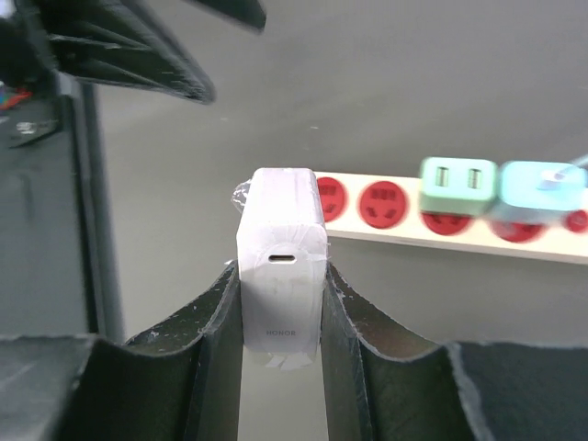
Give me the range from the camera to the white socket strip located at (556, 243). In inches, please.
It's about 9.2 inches away.
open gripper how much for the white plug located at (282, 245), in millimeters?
I'd say 28 millimeters.
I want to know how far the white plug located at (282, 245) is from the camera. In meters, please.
I'd say 0.114 meters.
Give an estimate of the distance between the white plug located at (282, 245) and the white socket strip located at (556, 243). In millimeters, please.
Just about 212 millimeters.
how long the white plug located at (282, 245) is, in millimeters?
Maybe 73 millimeters.
